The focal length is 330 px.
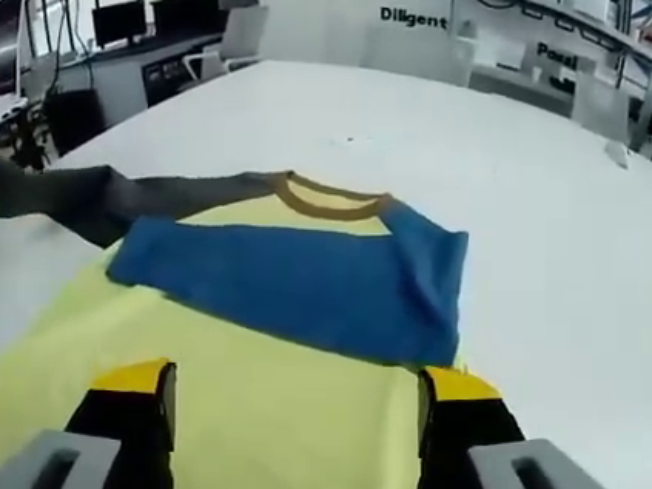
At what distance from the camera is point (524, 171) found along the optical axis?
463 millimetres

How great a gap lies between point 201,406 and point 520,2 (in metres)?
2.764

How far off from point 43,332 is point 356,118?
0.578m

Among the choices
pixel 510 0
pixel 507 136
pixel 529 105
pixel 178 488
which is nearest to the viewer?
pixel 178 488

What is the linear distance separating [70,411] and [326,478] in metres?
0.180

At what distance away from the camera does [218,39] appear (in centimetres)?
207.3

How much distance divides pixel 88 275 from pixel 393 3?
2.701m

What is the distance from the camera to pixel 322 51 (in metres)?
2.379

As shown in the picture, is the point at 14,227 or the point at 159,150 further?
the point at 159,150

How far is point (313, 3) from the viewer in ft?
6.956

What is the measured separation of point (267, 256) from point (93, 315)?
165mm

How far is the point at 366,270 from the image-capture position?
281 millimetres

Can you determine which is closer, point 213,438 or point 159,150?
point 213,438

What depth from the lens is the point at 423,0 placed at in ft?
6.306

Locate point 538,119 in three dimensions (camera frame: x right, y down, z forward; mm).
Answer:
(622, -337, 737)

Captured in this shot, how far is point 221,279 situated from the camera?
0.262m

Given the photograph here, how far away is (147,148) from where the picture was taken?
458mm

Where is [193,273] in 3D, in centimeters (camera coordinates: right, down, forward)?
(-11.4, 2.7, 26.4)

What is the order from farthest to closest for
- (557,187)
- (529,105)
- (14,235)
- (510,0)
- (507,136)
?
(510,0)
(529,105)
(507,136)
(557,187)
(14,235)

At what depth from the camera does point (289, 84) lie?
0.752 meters

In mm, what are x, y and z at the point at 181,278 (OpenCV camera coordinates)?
(-123, 31, 258)

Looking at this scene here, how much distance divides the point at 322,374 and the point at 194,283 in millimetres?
130
